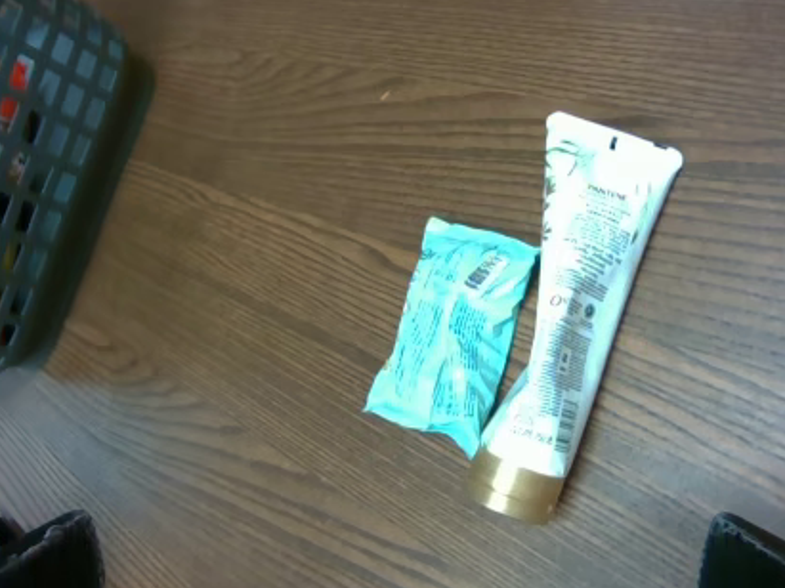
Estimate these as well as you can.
1. To slide the gold cap at pixel [520, 493] toward the centre of the photo, which side of it should I push, right or left?
right
2. Is the x-value of the white tube larger than that of the teal packet at pixel [438, 378] in the image?
yes
3. Were the photo printed and hung upside down on a wall, which of the white tube or the teal packet at pixel [438, 378] would be seen nearer the floor?
the white tube
4. Which way should I slide the crop box to centre the white tube, left or right?
right
5. In an upside-down mirrored copy of this picture, flipped only top to bottom, which half holds the gold cap at pixel [520, 493]: right or left?
right
